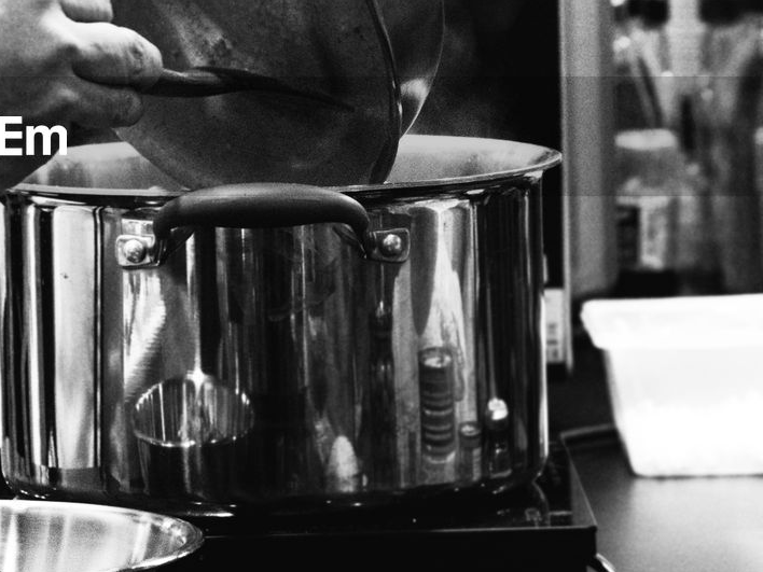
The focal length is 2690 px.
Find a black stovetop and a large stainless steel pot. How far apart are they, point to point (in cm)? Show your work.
Black stovetop: at (309, 570), depth: about 120.6 cm
Large stainless steel pot: at (274, 331), depth: about 118.9 cm
Difference in the image plane: about 11.0 cm
Depth difference = 120.6 - 118.9 = 1.7 cm
Total distance = sqrt(difference in the image plane^2 + depth difference^2) = sqrt(11.0^2 + 1.7^2) = 11.1 cm
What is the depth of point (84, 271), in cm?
122.0
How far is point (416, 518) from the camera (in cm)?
122.2
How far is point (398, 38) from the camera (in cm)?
127.6
